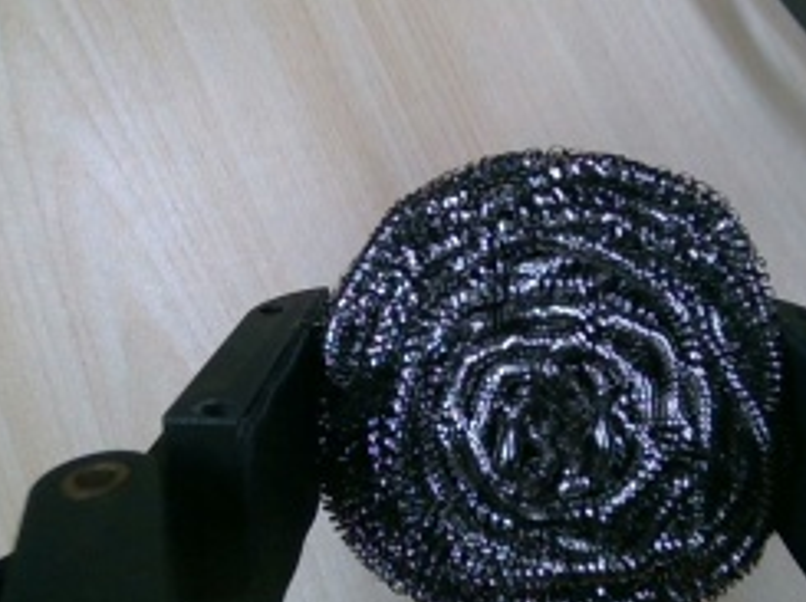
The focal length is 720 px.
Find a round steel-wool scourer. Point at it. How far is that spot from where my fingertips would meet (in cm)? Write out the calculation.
Where the fingertips would meet: at (516, 327), depth ≈ 11.2 cm
Round steel-wool scourer: at (551, 442), depth ≈ 6.4 cm
Forward = object depth - fingertip depth = 6.4 - 11.2 = -4.8 cm
Right of the fingertips ≈ -0.1 cm
Down from the fingertips ≈ 0.7 cm
Straight-line distance = √(forward² + right² + down²) = √((-4.8)² + (-0.1)² + 0.7²) = 4.9 cm
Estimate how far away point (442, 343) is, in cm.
6.6
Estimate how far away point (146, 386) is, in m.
0.163
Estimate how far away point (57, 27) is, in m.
0.173
